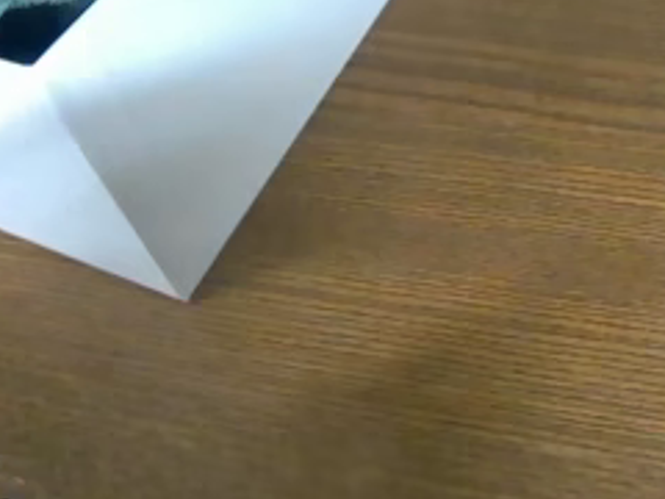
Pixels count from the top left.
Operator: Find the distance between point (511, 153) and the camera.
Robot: 265 millimeters.
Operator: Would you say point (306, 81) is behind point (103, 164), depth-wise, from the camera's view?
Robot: Yes.
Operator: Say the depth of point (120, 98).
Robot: 207 millimeters.
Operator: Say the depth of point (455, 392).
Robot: 228 millimeters.
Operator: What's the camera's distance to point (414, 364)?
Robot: 234 millimeters.
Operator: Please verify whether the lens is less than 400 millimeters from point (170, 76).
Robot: Yes.
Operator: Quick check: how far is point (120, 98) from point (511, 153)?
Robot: 116 millimeters.
